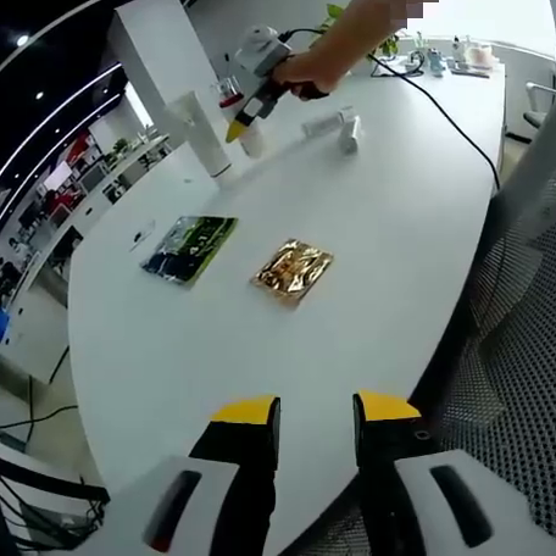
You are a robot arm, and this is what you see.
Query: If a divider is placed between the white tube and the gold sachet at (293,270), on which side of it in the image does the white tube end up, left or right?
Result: Left
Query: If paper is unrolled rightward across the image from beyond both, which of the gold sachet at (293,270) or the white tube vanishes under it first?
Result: The white tube
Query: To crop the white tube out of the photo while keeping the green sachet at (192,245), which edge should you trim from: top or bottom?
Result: Top
